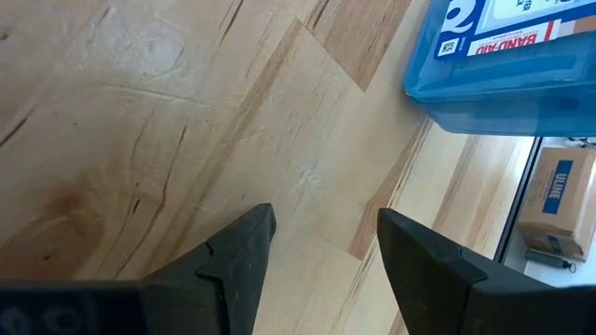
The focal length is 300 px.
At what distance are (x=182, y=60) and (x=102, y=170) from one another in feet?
0.12

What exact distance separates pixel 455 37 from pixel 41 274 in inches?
6.73

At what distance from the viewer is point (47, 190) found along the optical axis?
74 millimetres

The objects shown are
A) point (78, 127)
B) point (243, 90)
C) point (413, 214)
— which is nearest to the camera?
point (78, 127)

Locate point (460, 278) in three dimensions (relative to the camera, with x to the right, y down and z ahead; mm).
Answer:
(33, 22, 61)

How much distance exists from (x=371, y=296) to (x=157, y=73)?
13.9cm

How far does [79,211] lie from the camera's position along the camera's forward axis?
7.9 cm

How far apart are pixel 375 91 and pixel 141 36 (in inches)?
3.67

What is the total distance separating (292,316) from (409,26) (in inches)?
5.56

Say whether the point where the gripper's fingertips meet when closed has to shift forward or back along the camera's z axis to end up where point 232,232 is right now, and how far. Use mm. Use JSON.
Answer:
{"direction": "back", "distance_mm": 28}

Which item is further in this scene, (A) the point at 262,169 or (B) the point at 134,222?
(A) the point at 262,169

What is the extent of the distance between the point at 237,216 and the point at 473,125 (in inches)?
4.46

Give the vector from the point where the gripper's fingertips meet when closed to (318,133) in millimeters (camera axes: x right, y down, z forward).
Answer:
(-3, -33, 10)

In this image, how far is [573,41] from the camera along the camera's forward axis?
0.325 ft

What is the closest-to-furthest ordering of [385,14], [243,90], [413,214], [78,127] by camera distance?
1. [78,127]
2. [243,90]
3. [385,14]
4. [413,214]

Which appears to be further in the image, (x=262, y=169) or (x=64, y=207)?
(x=262, y=169)

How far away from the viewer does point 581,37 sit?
0.10 metres

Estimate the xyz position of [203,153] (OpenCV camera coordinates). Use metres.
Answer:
(-0.031, -0.005, 0.095)

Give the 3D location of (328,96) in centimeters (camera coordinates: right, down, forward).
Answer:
(1.1, -2.9, 11.9)

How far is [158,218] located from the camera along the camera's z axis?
0.297ft

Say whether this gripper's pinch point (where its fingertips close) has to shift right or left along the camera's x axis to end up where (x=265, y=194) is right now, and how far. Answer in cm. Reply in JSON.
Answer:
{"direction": "left", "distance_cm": 2.3}

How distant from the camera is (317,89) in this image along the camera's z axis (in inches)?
4.55

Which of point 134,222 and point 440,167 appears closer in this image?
point 134,222

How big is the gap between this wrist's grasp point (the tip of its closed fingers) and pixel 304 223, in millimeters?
15

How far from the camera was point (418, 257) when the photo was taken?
0.252 feet

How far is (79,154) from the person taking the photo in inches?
3.04

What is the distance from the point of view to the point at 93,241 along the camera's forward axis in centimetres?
8.1
